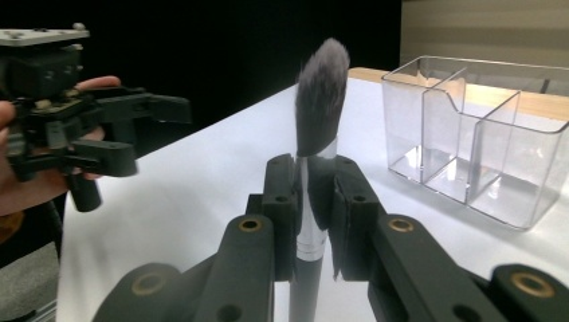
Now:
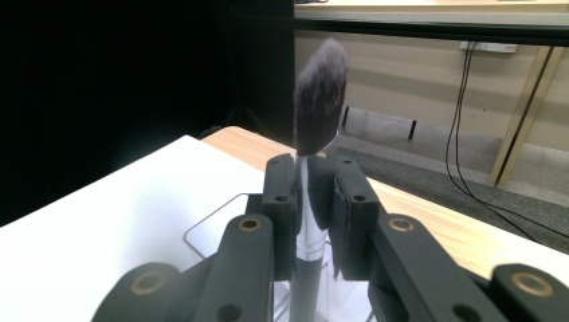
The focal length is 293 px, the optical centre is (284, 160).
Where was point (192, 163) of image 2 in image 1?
hidden
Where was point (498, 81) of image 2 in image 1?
out of view
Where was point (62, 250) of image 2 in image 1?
[244, 142]
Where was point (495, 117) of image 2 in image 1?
out of view
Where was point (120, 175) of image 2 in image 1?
[270, 100]
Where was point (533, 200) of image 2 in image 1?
out of view
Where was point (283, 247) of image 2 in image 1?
on the gripper
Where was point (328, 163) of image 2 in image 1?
on the gripper
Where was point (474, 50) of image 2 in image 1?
out of view
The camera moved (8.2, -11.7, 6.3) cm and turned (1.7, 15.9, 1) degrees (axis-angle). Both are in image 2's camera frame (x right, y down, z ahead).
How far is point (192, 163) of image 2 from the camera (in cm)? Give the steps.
Match in image 1: hidden, so can't triangulate
Depth ≈ 46.2 cm
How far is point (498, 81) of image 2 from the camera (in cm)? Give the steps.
Match in image 1: out of view, so can't triangulate
Depth ≈ 108.4 cm
